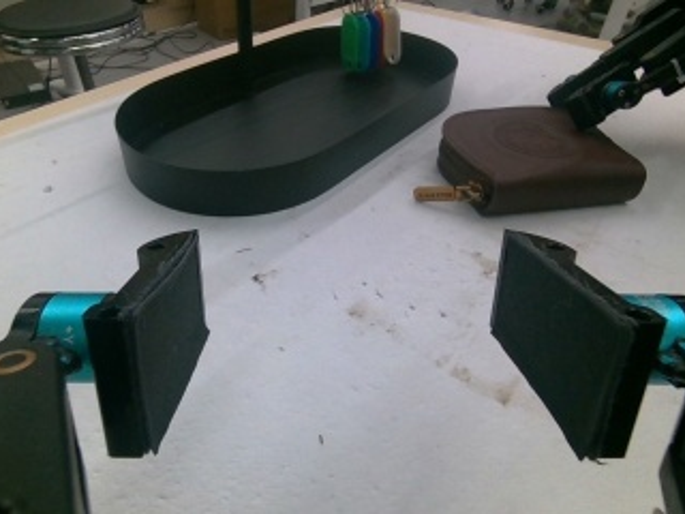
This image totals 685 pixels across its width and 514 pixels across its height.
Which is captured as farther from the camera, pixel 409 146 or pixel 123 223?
pixel 409 146

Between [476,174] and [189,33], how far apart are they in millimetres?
2681

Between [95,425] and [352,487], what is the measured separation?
0.096 metres

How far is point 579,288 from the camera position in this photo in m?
0.083

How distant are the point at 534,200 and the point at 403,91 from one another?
0.609ft

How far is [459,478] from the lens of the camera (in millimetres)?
159

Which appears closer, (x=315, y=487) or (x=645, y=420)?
(x=315, y=487)

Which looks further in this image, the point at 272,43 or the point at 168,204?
the point at 272,43

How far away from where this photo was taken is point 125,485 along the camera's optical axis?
0.148 metres

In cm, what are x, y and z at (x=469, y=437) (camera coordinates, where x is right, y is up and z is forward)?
(4.6, -6.5, 17.1)

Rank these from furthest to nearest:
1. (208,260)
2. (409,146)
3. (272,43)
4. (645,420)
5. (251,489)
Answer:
(272,43)
(409,146)
(208,260)
(645,420)
(251,489)

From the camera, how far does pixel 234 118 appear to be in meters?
0.350

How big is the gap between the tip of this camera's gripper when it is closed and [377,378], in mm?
84

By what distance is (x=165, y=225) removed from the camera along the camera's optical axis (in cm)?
25.2

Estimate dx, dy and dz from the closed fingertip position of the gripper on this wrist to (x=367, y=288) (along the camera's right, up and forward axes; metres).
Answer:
(0.010, -0.007, 0.111)

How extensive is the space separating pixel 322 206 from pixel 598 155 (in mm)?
164

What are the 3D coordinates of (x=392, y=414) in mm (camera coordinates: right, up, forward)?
(18, -59, 175)

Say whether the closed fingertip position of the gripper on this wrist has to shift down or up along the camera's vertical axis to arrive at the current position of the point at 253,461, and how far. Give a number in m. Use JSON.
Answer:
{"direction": "down", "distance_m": 0.063}

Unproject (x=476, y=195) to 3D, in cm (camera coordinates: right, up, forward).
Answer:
(7.4, 3.4, 26.6)

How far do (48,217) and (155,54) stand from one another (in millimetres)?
2311

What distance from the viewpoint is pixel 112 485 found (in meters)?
0.148

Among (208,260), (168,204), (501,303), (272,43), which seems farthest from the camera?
(272,43)

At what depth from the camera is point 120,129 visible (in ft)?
0.925

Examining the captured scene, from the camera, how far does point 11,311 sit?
0.199 metres

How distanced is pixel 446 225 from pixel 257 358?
5.27 inches

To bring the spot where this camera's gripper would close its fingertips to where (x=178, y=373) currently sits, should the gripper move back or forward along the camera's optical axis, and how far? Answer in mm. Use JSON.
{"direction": "back", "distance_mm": 23}

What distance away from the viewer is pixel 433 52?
41.7 centimetres
